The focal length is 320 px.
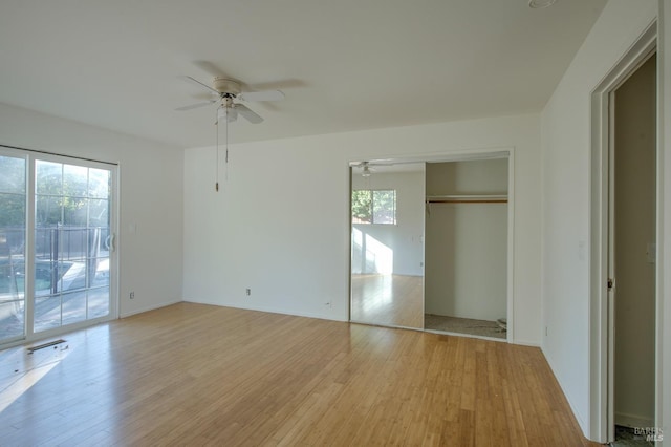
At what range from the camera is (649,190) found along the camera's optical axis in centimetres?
217

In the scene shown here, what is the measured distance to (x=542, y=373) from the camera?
308cm

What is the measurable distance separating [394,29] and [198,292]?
5.16m

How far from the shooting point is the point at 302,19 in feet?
6.62

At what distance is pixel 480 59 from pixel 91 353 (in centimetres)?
471

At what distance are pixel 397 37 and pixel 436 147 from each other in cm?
214

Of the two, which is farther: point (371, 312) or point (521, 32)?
point (371, 312)

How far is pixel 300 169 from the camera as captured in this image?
4.93m

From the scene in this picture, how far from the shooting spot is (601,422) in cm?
209

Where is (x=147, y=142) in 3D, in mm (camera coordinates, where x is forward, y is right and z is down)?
(5137, -2978, -1286)

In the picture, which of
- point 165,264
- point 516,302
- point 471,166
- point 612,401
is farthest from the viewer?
point 165,264

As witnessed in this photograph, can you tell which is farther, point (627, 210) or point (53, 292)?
point (53, 292)

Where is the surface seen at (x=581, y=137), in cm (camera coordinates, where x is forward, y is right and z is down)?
(230, 174, -61)

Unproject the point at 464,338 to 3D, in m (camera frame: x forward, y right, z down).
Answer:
(4.01, 1.60, 1.42)

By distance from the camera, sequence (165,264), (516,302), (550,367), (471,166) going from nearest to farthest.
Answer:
(550,367) < (516,302) < (471,166) < (165,264)

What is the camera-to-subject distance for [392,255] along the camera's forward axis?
601 centimetres

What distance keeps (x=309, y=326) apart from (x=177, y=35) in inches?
140

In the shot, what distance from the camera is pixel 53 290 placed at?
4098 millimetres

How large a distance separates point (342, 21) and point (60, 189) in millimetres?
4224

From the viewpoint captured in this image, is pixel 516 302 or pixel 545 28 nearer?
pixel 545 28

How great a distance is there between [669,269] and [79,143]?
5675 mm

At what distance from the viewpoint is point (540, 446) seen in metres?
2.06

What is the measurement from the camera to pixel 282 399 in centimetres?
261
